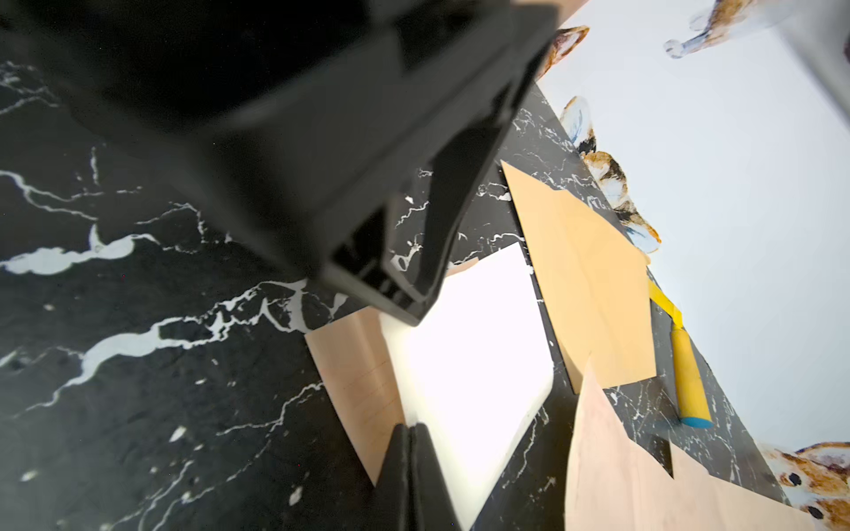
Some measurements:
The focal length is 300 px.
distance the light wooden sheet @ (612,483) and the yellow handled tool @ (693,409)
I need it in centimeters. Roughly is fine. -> around 21 cm
